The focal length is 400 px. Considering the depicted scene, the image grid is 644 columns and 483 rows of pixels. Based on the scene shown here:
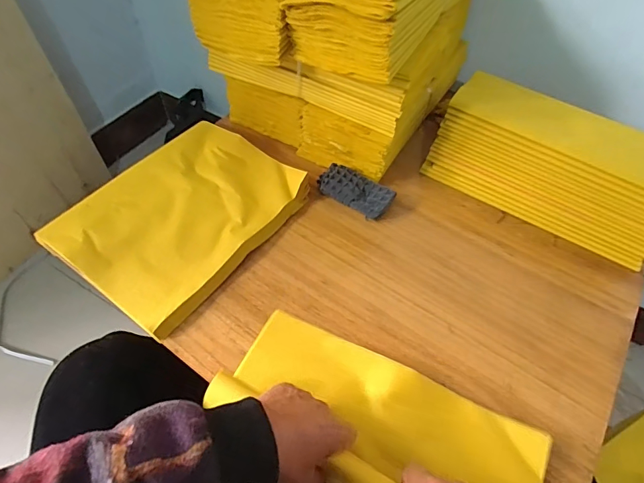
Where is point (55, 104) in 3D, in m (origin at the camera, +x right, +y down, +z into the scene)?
(-0.623, -0.320, 0.948)

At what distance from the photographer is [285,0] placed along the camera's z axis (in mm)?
472

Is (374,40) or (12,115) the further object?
(12,115)

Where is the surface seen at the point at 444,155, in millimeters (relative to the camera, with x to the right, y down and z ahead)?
(183, -128, 604)

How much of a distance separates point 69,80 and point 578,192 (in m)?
1.206

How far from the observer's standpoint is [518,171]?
56.4cm

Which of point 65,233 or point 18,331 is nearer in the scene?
point 65,233

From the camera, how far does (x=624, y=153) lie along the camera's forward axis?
497 mm

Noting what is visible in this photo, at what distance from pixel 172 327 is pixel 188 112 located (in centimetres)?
84.5

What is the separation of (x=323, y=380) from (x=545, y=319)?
0.287m

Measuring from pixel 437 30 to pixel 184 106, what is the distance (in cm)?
81.1

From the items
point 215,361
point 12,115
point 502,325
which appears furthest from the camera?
point 12,115

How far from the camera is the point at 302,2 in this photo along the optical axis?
0.460 metres

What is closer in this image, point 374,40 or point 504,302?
point 374,40

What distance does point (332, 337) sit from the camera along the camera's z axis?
0.459 metres

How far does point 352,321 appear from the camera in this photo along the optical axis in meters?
0.485

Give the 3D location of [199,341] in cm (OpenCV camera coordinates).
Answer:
(-13.9, 11.3, 46.0)

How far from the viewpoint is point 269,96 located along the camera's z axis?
24.35 inches

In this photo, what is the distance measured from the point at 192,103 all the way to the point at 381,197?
0.835 m

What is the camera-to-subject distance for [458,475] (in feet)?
1.244

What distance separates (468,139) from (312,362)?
378 millimetres

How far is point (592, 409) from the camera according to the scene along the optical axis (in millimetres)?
432

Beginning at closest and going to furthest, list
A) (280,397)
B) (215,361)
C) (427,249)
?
(280,397) → (215,361) → (427,249)
